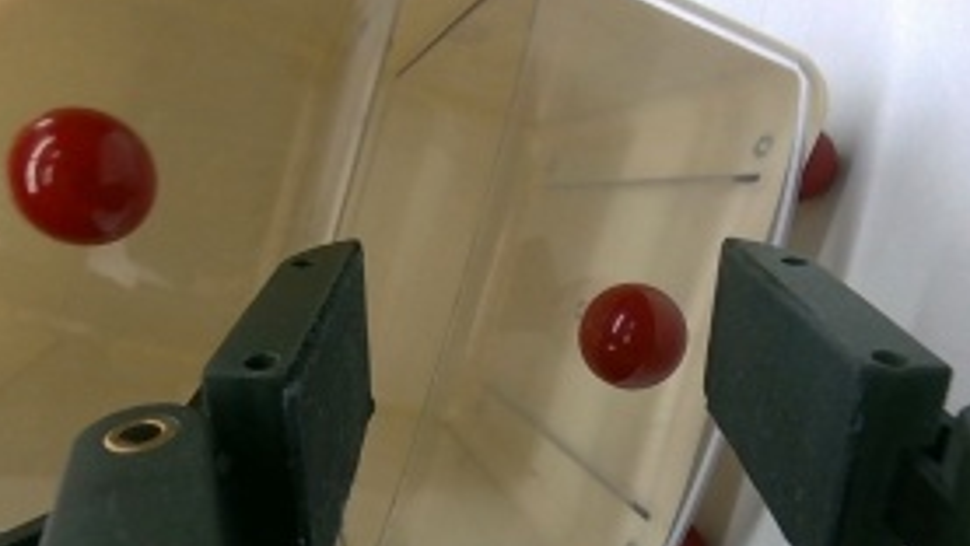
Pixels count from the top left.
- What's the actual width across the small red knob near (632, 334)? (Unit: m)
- 0.017m
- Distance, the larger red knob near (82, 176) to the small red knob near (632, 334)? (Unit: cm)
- 8.0cm
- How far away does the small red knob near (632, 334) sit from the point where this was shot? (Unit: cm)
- 12.1cm
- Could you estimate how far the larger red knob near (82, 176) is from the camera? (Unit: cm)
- 9.2cm
